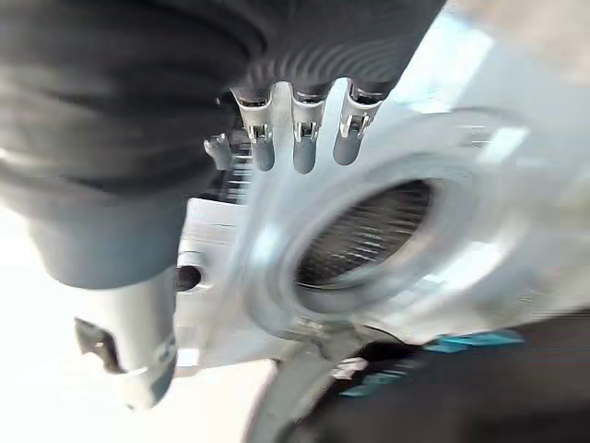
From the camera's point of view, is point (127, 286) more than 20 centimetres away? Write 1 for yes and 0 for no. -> 0
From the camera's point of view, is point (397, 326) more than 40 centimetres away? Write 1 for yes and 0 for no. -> 1
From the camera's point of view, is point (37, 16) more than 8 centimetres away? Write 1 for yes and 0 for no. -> 0
